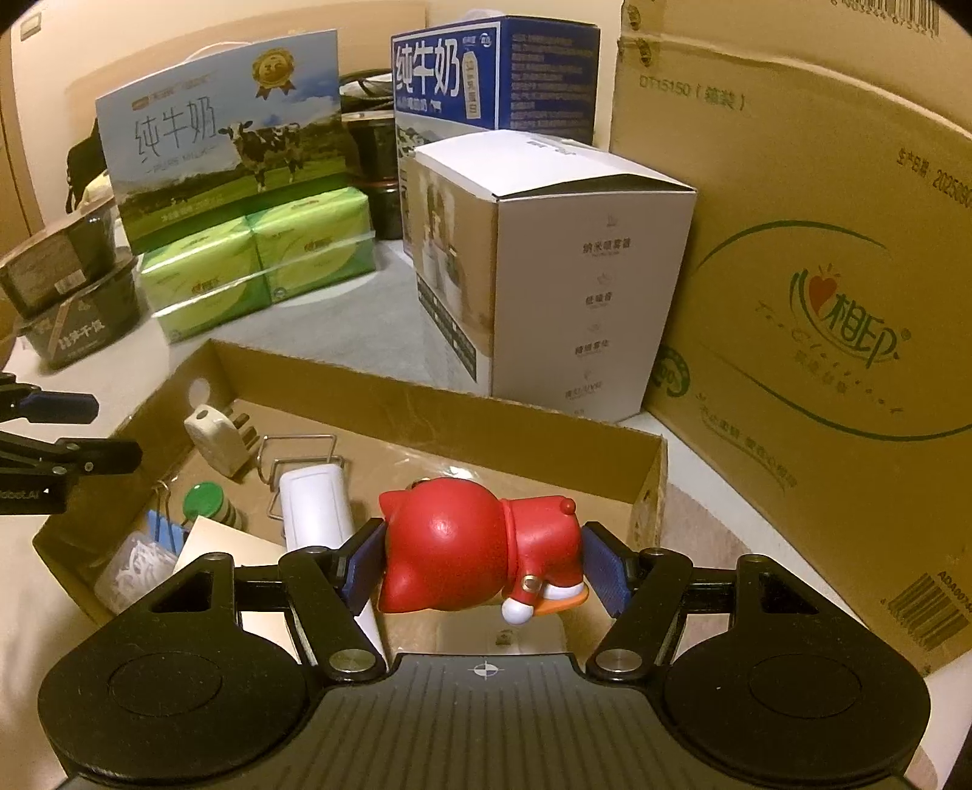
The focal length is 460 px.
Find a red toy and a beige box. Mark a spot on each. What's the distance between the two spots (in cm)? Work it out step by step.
Red toy: pixel (457, 544), depth ~ 11.5 cm
Beige box: pixel (548, 251), depth ~ 20.6 cm
Difference in the image plane ~ 11.9 cm
Depth difference = 20.6 - 11.5 = 9.1 cm
Straight-line distance = sqrt(difference in the image plane**2 + depth difference**2) = sqrt(11.9**2 + 9.1**2) = 15.0 cm
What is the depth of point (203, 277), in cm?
38.2
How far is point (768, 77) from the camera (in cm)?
14.6
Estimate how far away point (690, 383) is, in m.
0.294
